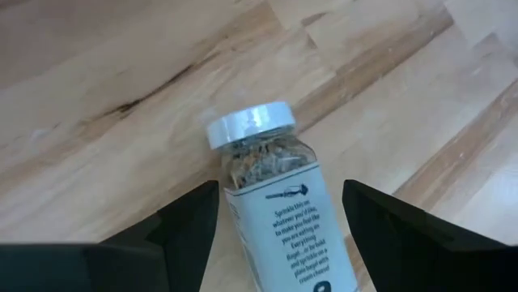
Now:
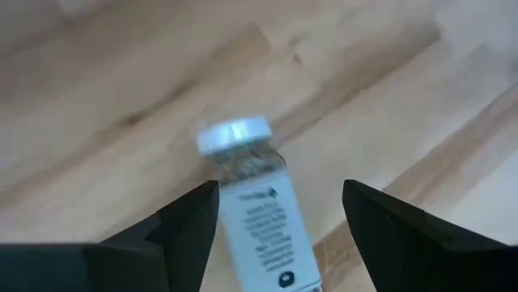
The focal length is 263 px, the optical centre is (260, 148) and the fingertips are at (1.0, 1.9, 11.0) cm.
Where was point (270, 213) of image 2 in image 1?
[302, 214]
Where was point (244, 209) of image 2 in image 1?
[271, 210]
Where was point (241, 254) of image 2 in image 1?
[270, 263]
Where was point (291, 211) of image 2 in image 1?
[325, 210]
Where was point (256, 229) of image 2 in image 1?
[286, 234]
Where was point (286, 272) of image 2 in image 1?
[322, 282]
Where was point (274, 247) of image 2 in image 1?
[307, 254]
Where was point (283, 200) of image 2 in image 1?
[315, 198]
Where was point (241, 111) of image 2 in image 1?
[254, 98]
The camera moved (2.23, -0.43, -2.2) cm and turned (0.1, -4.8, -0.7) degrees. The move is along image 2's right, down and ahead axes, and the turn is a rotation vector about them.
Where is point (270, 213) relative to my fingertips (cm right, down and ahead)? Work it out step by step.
Same point in image 1: (302, 214)
Lens distortion: small
Without the rotation = (302, 214) rotated by (-0.1, 4.8, 0.7) degrees = (324, 216)
Disparity in x = 324 - 270 = 54 px
Pixels from centre = 324 - 260 = 64 px
Depth = (focal length × move right - pixels from centre × move ahead) / disparity = (263 × 2.23 - 64 × (-2.2)) / 54 = (586.49 - (-140.8)) / 54 = 727.29 / 54 = 13.5 cm
Right of the camera = (x - centre x) × depth / focal length = (270 - 260) × 13.5 / 263 = 0.5 cm
Down from the camera = (y - centre y) × depth / focal length = (213 - 148) × 13.5 / 263 = 3.3 cm
Offset = (right, down, depth) - fingertips = (0.5, 3.3, 13.5) - (1.0, 1.9, 11.0) = (-0.5, 1.4, 2.5) cm
Between the fingers? no
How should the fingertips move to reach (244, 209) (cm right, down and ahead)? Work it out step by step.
Same point in image 1: (271, 210)
Lens distortion: small
Without the rotation = (271, 210) rotated by (-0.1, 4.8, 0.7) degrees = (292, 211)
Disparity in x = 292 - 244 = 48 px
Pixels from centre = 292 - 260 = 32 px
Depth = (focal length × move right - pixels from centre × move ahead) / disparity = (263 × 2.23 - 32 × (-2.2)) / 48 = (586.49 - (-70.4)) / 48 = 656.89 / 48 = 13.7 cm
Right of the camera = (x - centre x) × depth / focal length = (244 - 260) × 13.7 / 263 = -0.8 cm
Down from the camera = (y - centre y) × depth / focal length = (209 - 148) × 13.7 / 263 = 3.2 cm
Offset = (right, down, depth) - fingertips = (-0.8, 3.2, 13.7) - (1.0, 1.9, 11.0) = (-1.8, 1.3, 2.7) cm
Between the fingers? no
